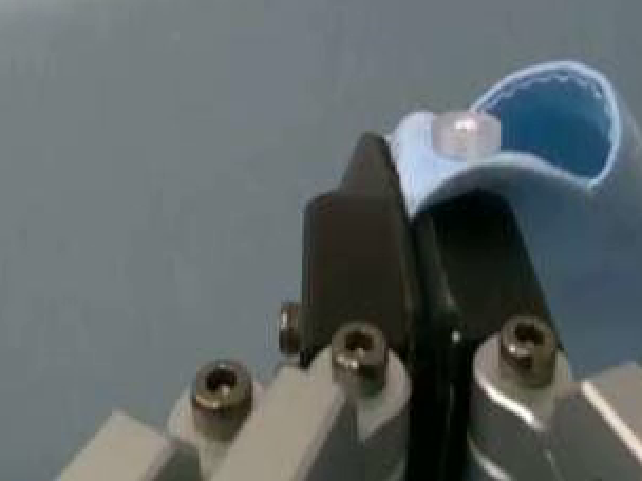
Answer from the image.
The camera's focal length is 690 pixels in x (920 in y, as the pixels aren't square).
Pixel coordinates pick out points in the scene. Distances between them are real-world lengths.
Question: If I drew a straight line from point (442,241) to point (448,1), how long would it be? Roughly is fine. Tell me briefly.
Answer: The estimated distance from point (448,1) to point (442,241) is 35 centimetres.

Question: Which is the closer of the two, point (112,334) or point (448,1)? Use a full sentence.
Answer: For point (112,334) versus point (448,1), closer to the camera is point (448,1).

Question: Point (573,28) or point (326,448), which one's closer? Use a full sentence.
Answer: Out of point (326,448) and point (573,28), closest to the camera is point (326,448).

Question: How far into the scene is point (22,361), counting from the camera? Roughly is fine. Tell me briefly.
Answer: The camera sees point (22,361) at a depth of 55 centimetres.

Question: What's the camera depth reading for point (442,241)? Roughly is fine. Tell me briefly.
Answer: Point (442,241) lies at roughly 12 centimetres from the camera.

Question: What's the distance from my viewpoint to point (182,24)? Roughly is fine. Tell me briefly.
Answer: The camera sees point (182,24) at a depth of 47 centimetres.

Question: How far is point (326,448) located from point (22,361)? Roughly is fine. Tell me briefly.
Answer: distance from point (326,448) to point (22,361) is roughly 53 centimetres

